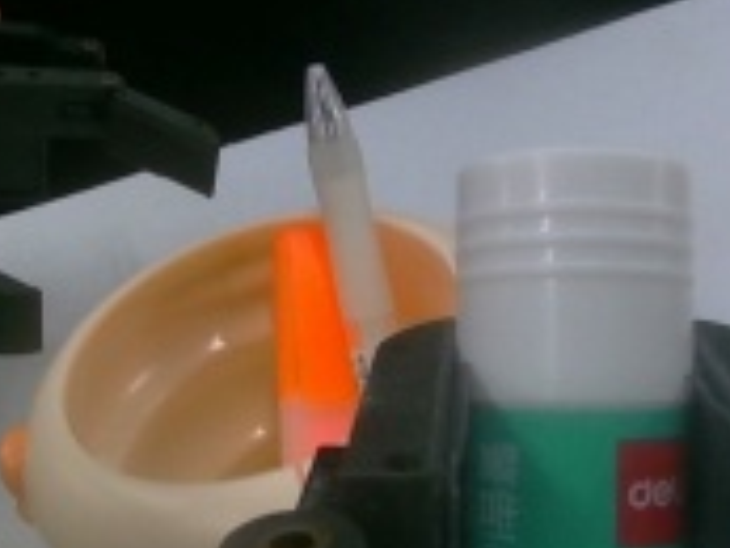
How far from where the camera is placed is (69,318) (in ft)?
1.31

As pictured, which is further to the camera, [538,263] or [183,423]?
[183,423]

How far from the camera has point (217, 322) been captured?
226 mm

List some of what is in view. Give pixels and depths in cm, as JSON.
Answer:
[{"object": "glue stick", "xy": [575, 533], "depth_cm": 7.9}]

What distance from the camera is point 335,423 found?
0.20 metres

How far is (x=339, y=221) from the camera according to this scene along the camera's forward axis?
0.20 metres

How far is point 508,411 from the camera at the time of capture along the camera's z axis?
8.3 centimetres

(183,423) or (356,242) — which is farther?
(183,423)

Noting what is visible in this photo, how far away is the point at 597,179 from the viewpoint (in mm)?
82

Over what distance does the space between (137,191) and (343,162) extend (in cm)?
30.4

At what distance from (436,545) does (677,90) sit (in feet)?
1.29

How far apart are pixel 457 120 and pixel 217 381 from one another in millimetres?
262

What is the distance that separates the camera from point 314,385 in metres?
0.20

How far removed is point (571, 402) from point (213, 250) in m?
0.15

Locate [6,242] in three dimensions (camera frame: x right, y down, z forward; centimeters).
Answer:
(-16.9, -1.4, 46.8)

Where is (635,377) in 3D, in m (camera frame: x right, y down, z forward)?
(0.025, 0.009, 0.081)

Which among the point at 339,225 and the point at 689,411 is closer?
the point at 689,411

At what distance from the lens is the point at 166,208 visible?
0.46 meters
